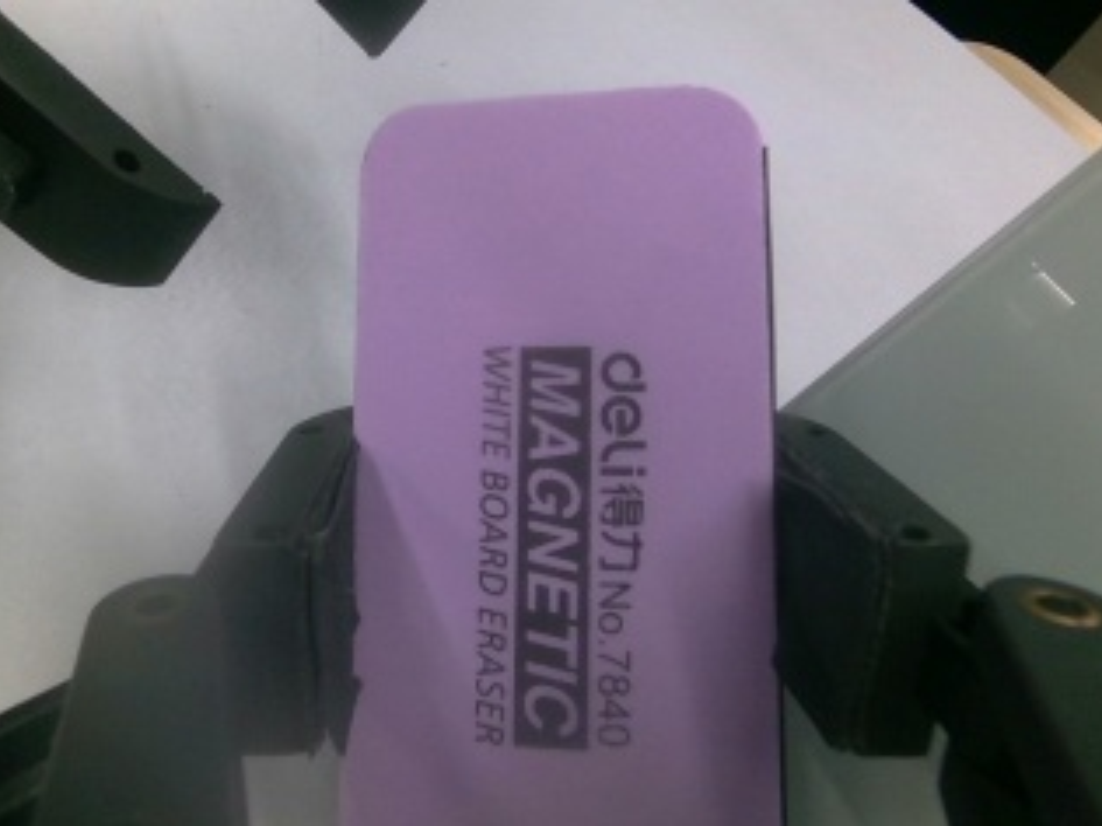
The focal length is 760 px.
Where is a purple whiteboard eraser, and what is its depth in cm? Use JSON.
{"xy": [564, 719], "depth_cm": 8.4}
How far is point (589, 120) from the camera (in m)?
0.087
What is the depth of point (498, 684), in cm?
8.5
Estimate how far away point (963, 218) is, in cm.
27.3
